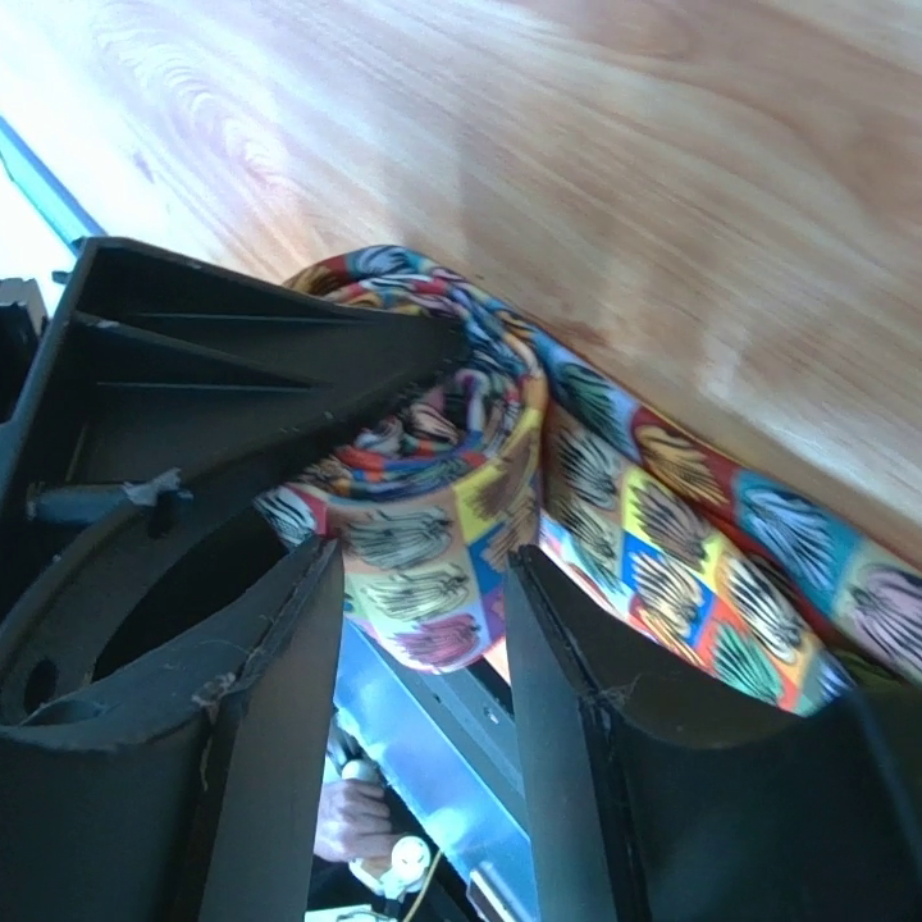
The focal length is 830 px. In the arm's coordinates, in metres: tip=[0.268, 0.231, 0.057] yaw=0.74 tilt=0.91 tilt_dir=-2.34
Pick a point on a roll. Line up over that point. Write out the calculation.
Roll: at (441, 452)
Going straight down, the gripper lands at: (518, 485)
Error right in the picture: about -0.014 m
Error up in the picture: about 0.002 m
Picture right, in the arm's axes = (cos(yaw), sin(yaw)) = (cos(0.74), sin(0.74)) = (0.738, 0.674)
Picture up, in the arm's axes = (-sin(yaw), cos(yaw)) = (-0.674, 0.738)
Move = error right * picture right + error up * picture up = -0.014 * (0.738, 0.674) + 0.002 * (-0.674, 0.738) = (-0.012, -0.008) m
New position = tip + move = (0.268, 0.231) + (-0.012, -0.008) = (0.256, 0.223) m
Length of the move = sqrt((-0.012)^2 + (-0.008)^2) = 0.014 m
Lined up before moving (within 0.02 m)? 0.014 < 0.02, so yes
